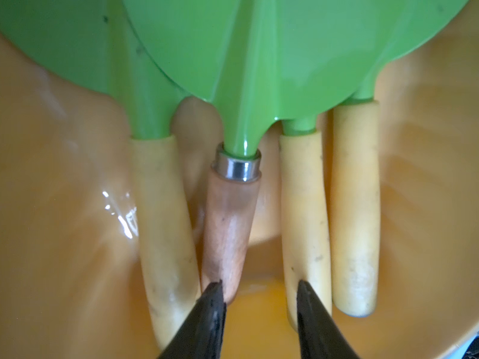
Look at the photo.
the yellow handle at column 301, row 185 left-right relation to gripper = right
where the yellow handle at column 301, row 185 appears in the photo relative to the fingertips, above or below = above
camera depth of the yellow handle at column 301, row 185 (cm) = 8
